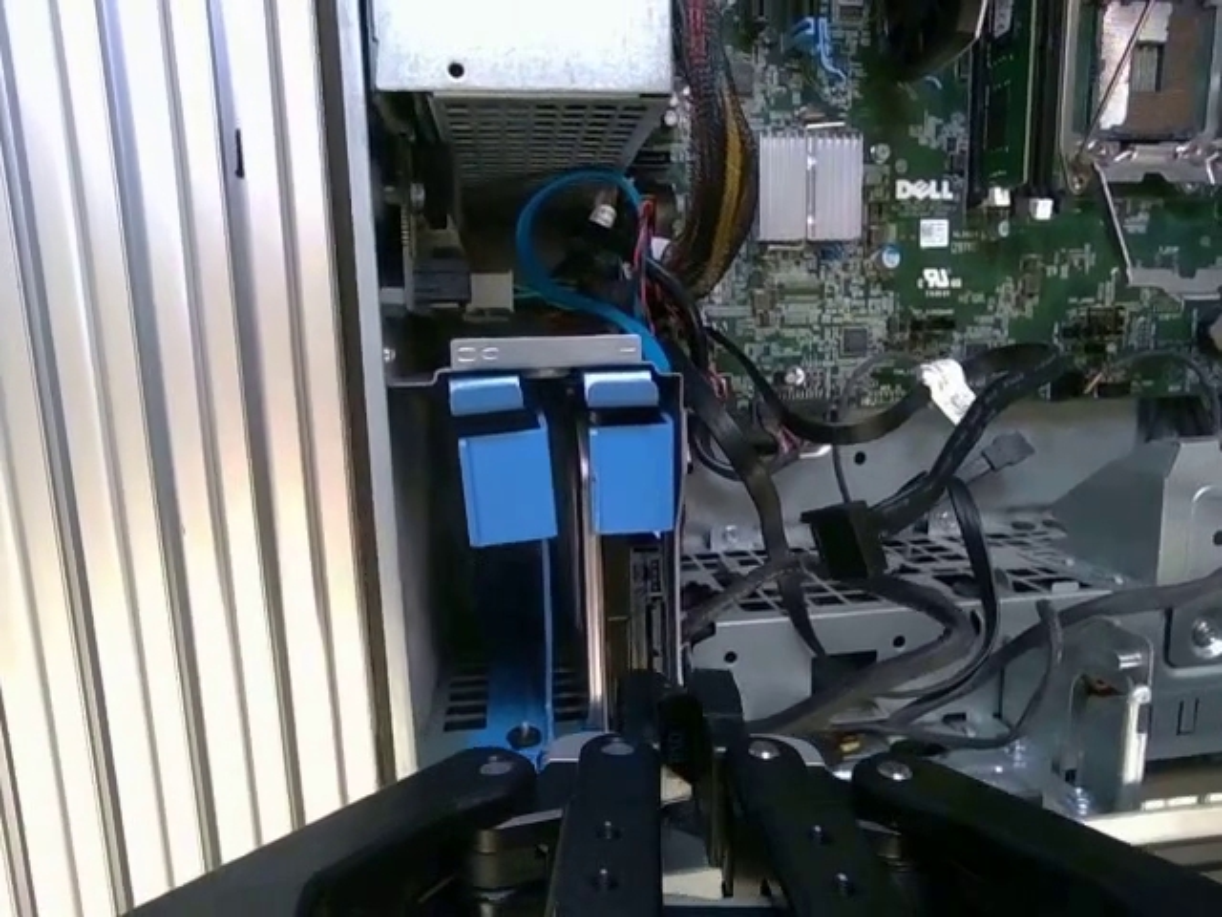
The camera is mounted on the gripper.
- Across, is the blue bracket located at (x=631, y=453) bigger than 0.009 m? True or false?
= True.
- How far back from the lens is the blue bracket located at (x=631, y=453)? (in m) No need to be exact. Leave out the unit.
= 0.18
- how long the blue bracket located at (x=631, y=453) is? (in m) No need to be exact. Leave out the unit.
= 0.04
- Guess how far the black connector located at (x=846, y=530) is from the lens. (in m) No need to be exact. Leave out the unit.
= 0.15
